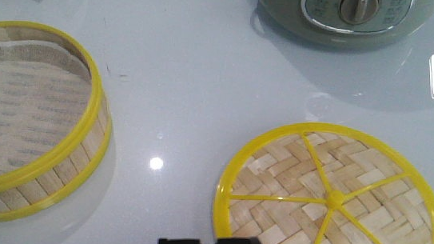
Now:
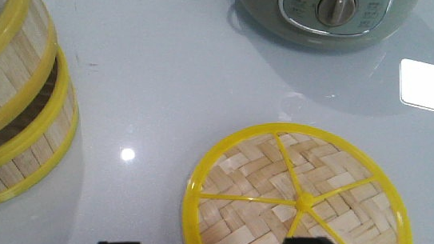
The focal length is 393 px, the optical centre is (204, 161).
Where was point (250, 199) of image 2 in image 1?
[280, 199]
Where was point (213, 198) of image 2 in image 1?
[244, 199]
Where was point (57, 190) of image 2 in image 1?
[94, 196]
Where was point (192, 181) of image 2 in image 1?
[221, 183]
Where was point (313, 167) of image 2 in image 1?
[342, 165]
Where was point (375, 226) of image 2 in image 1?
[408, 222]
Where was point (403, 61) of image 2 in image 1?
[433, 56]
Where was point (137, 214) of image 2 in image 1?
[170, 216]
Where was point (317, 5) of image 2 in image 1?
[339, 4]
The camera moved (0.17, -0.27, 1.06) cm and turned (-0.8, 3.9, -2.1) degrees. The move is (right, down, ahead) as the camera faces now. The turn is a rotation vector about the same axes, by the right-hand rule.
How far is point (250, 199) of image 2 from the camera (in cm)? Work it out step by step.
Match in image 1: (280, 199)
Lens distortion: small
Corrected for the turn = (280, 199) rotated by (0.8, -3.9, 2.1) degrees = (251, 195)
Disparity in y = 195 − 199 = -4 px, too small to triangulate
Depth by eye ≈ 36.8 cm
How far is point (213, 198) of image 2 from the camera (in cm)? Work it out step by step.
Match in image 1: (244, 199)
Lens distortion: small
Corrected for the turn = (244, 199) rotated by (0.8, -3.9, 2.1) degrees = (216, 194)
Disparity in y = 194 − 198 = -4 px, too small to triangulate
Depth by eye ≈ 37.3 cm
